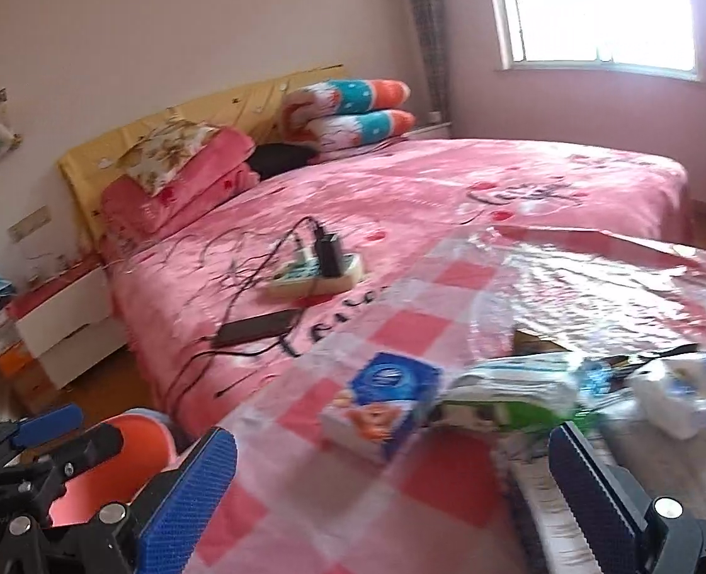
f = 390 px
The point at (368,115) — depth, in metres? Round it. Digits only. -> 2.04
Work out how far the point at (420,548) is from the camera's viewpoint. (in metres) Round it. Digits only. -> 0.16
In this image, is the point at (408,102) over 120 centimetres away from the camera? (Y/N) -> Y.
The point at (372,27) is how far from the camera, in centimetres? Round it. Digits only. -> 251
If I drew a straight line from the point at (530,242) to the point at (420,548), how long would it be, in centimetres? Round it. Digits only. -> 38
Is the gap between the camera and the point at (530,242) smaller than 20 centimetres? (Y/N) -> N.
